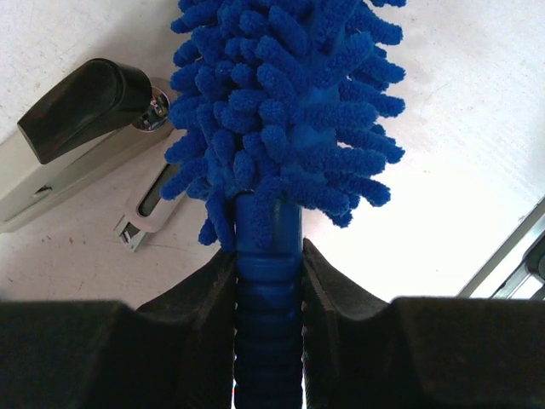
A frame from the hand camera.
Query: How much farther than the spot at pixel column 70, row 383 is the spot at pixel column 453, row 198 from the camera?
Result: About 17.6 cm.
Query: In this picture, how far from the camera is the duster @ column 289, row 111?
Result: About 10.2 cm.
Query: Need the farther of the spot at pixel column 221, row 173 and the spot at pixel column 424, row 226 from the camera.
Result: The spot at pixel column 424, row 226.
